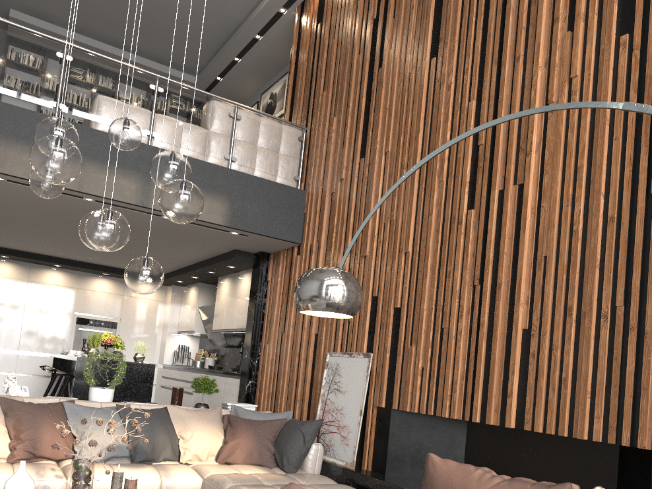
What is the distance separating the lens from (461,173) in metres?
4.50

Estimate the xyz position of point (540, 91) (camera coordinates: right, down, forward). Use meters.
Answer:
(1.41, -0.99, 4.00)

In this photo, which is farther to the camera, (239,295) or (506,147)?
(239,295)

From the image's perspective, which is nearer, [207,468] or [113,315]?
[207,468]

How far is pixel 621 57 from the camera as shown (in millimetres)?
3527

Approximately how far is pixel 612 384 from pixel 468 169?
77.1 inches

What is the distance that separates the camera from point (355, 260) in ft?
18.0

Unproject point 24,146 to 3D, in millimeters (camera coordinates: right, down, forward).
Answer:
(-2599, -824, 5178)

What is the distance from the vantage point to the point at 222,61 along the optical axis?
30.2 feet

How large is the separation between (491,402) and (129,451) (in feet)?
9.30

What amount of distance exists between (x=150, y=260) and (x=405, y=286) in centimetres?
210

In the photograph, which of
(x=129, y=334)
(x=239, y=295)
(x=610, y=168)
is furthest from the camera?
(x=129, y=334)

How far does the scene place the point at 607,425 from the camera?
119 inches

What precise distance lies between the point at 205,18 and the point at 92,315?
16.2 feet

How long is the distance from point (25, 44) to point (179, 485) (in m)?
4.04

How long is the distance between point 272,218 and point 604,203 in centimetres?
367

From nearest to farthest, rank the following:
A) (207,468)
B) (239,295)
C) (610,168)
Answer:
(610,168)
(207,468)
(239,295)

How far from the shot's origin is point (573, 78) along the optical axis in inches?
149

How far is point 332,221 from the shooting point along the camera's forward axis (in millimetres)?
5964

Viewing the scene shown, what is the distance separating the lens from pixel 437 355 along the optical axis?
4254 mm

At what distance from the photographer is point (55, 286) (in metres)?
9.44

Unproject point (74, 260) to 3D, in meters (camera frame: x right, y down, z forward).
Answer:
(-3.98, 0.26, 9.23)

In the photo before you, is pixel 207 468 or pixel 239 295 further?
pixel 239 295
